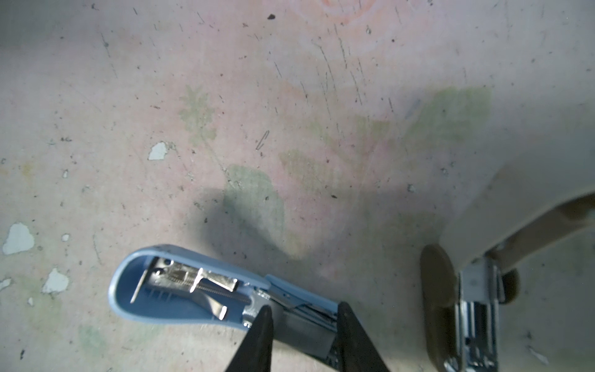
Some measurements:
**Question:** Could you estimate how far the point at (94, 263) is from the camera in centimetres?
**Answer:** 12.3

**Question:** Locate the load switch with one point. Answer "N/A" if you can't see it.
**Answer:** N/A

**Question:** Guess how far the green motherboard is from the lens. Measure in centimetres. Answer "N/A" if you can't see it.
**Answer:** N/A

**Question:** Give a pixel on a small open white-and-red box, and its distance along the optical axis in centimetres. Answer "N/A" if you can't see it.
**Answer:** N/A

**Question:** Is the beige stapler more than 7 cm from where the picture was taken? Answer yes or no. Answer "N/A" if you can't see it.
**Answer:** yes

